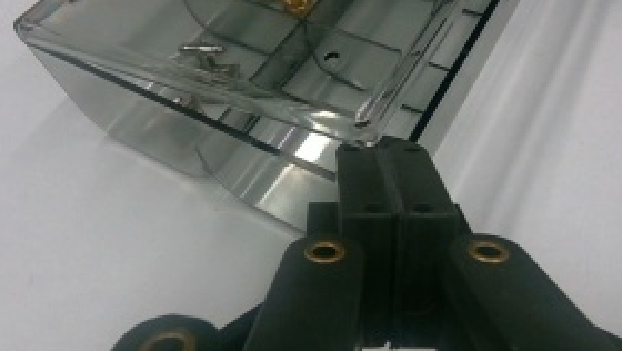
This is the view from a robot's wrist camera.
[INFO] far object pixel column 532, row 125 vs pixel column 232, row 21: Pixel column 232, row 21
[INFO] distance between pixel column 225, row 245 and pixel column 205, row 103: 49 millimeters
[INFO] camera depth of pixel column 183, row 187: 171 millimeters
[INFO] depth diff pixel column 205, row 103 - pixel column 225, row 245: -26 millimeters
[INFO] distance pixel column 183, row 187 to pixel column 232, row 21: 70 millimeters
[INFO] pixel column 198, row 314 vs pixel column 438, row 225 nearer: Pixel column 438, row 225
